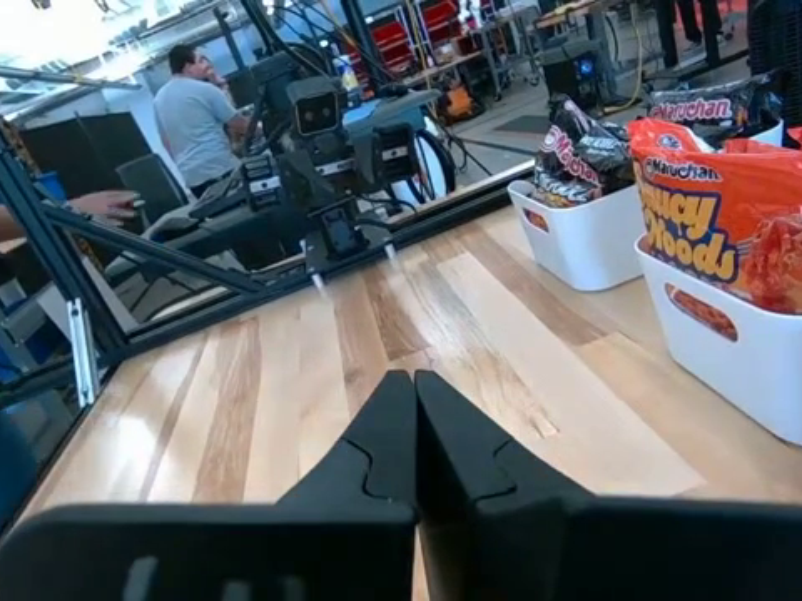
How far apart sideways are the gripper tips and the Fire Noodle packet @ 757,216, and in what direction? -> About 16.1 centimeters right.
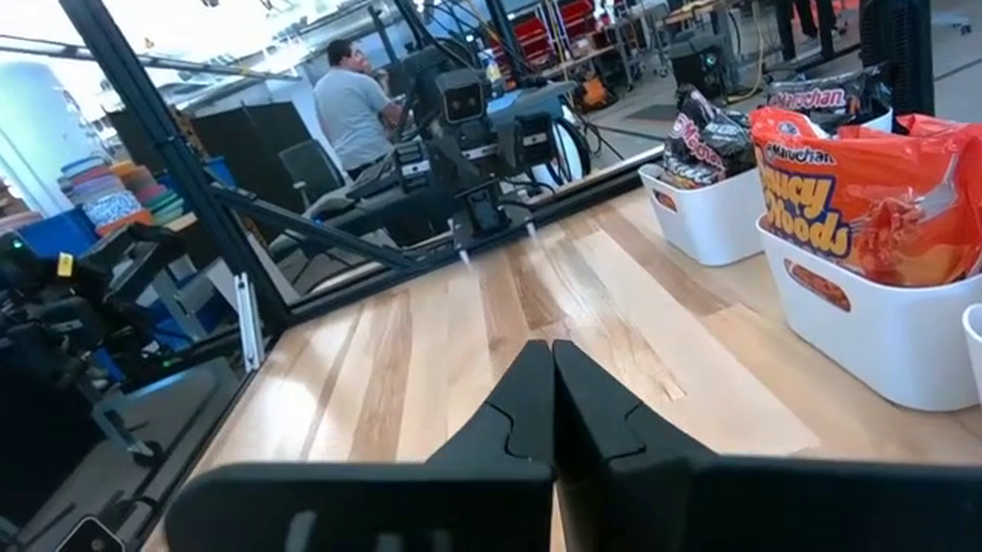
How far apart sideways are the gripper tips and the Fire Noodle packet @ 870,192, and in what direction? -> About 16.0 centimeters right.
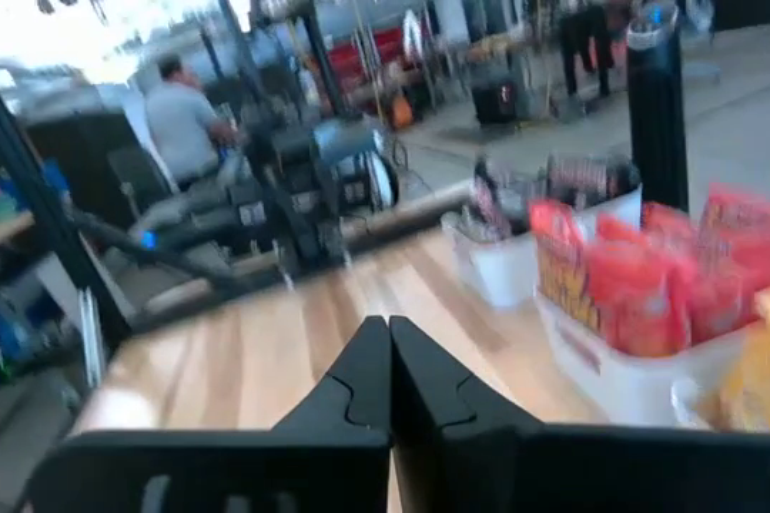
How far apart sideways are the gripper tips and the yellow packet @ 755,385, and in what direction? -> About 19.5 centimeters right.
